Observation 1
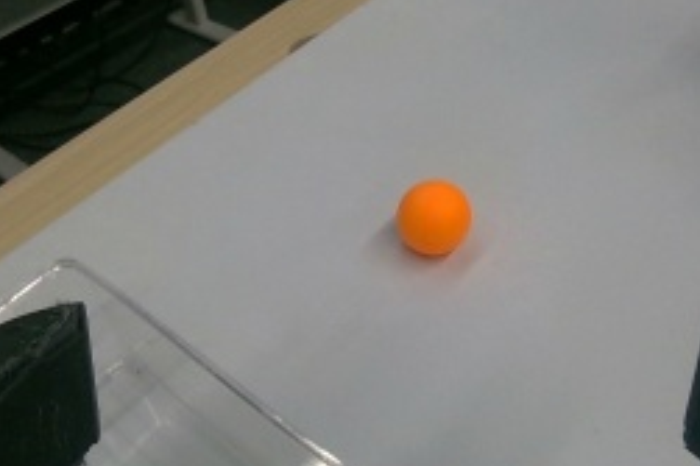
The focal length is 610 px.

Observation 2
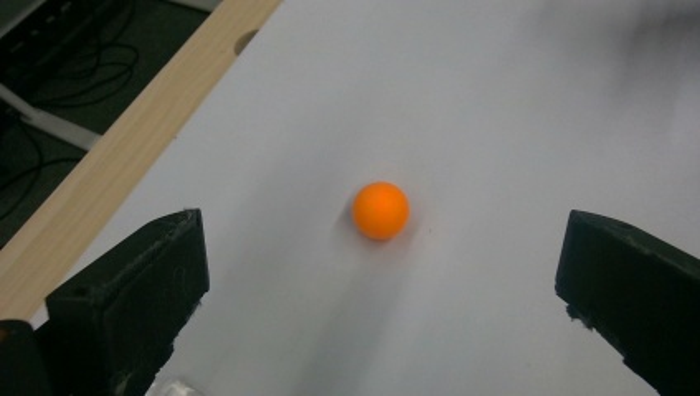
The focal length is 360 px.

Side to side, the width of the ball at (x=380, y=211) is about 4.1 cm.
